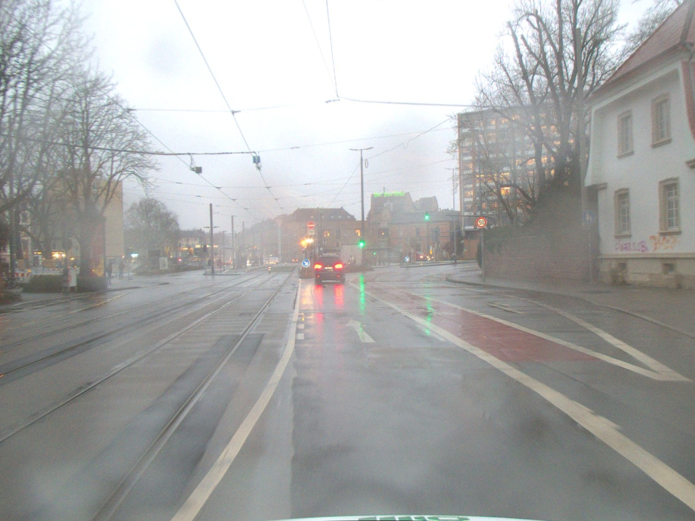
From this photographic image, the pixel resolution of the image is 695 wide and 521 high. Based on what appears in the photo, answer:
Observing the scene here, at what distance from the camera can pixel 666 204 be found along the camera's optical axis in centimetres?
2616

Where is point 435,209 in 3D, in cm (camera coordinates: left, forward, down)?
(-521, 4114, -287)

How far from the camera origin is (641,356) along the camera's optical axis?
1062 cm

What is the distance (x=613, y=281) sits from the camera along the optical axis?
99.0ft

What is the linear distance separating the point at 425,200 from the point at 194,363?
3166 cm

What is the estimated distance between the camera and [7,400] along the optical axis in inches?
311

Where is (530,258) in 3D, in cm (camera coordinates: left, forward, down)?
(-1038, 3934, -8)

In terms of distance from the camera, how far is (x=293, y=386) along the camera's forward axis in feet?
27.3

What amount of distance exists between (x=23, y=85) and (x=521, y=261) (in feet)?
88.4

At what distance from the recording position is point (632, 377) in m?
8.98

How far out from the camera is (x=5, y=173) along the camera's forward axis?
2957cm

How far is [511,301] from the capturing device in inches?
1589

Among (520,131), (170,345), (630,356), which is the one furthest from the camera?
(520,131)

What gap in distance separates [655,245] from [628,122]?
5569 millimetres

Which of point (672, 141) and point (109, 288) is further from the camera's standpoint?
point (109, 288)

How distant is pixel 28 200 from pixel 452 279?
2273cm

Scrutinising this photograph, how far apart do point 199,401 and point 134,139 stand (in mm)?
36859

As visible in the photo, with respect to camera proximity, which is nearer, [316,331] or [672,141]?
[672,141]

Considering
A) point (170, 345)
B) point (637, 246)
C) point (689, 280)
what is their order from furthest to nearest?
point (637, 246) > point (689, 280) > point (170, 345)

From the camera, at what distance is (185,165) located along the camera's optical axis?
31.2 metres

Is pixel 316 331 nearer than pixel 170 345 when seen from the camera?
No

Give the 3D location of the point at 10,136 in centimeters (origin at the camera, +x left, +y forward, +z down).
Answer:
(1220, 2597, -429)

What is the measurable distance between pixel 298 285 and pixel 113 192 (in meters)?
16.6
